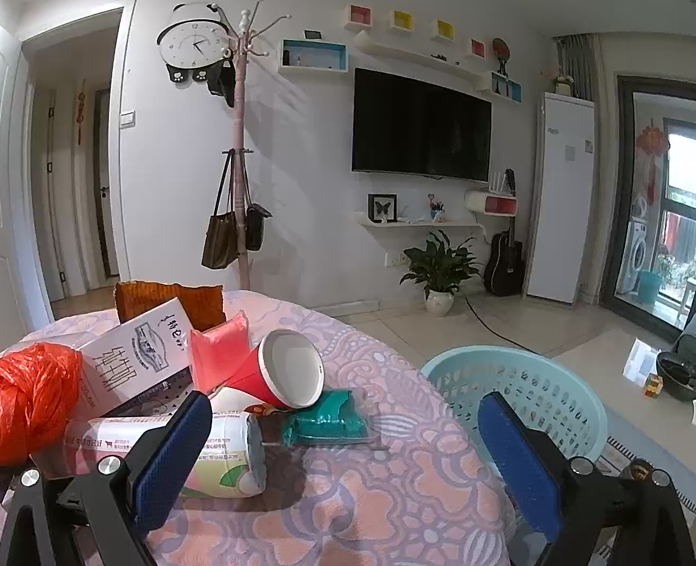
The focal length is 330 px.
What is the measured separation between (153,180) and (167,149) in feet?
0.555

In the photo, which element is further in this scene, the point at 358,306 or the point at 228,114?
the point at 358,306

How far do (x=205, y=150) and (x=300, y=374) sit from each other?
63.75 inches

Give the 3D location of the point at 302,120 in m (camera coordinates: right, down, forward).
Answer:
(-0.242, -0.872, 1.607)

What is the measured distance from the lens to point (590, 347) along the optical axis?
3.028 feet

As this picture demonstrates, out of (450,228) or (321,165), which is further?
(450,228)

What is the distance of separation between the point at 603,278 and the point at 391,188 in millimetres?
2079

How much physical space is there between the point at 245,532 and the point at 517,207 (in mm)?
2542

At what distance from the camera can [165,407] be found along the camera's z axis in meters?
0.213

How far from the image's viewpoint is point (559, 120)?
185.7 centimetres

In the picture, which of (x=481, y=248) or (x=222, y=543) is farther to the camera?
(x=481, y=248)

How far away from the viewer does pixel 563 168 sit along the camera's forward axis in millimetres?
1966

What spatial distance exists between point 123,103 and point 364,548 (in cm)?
190.4

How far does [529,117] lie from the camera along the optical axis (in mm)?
2146

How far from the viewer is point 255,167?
160.5cm

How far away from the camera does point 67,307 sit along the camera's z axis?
205.5 centimetres

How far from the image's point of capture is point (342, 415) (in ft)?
0.640

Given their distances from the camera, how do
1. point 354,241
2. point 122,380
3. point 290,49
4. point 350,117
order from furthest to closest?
point 354,241
point 350,117
point 290,49
point 122,380

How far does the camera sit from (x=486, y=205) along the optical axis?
2072mm

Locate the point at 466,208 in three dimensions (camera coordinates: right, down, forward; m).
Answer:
(0.825, -0.528, 2.171)

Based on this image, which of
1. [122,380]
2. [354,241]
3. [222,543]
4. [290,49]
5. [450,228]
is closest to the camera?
[222,543]

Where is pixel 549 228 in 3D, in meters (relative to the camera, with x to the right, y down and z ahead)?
(1.527, -0.439, 2.151)

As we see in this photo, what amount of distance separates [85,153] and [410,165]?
9.086 feet
